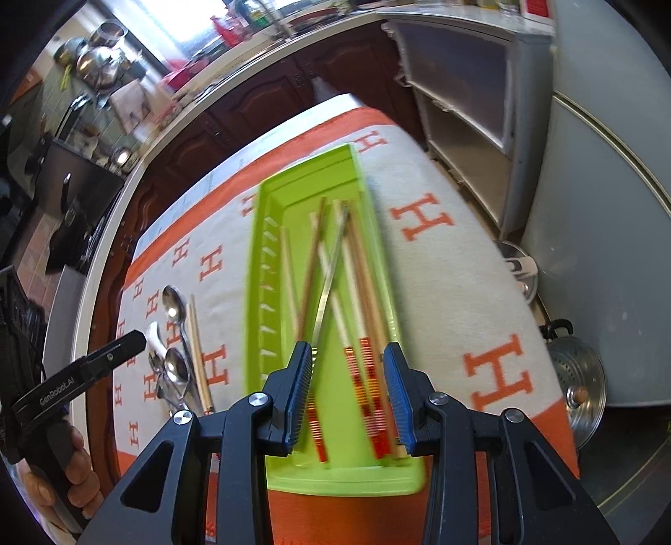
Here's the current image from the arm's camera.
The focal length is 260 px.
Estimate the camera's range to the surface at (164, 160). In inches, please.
30.3 inches
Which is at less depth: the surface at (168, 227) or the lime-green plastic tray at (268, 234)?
the lime-green plastic tray at (268, 234)
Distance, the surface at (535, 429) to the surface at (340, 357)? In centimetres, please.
15.8 centimetres
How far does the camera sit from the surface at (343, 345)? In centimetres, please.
20.1 centimetres
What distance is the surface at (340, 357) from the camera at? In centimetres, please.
19.9 centimetres
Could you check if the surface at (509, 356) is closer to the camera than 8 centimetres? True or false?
false
